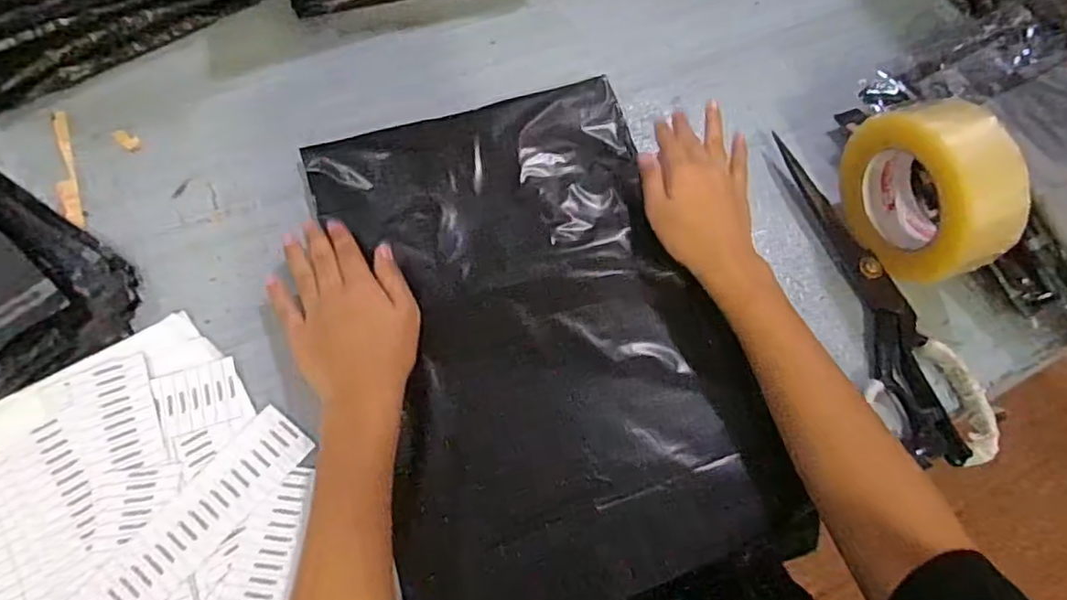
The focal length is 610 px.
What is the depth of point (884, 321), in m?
0.475
